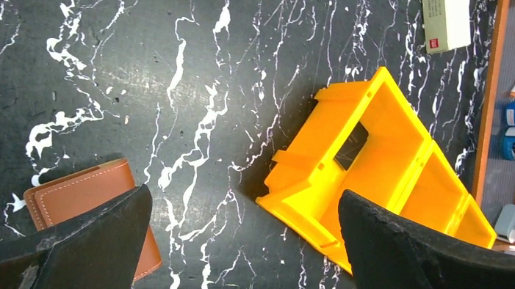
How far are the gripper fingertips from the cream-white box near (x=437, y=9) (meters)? 0.447m
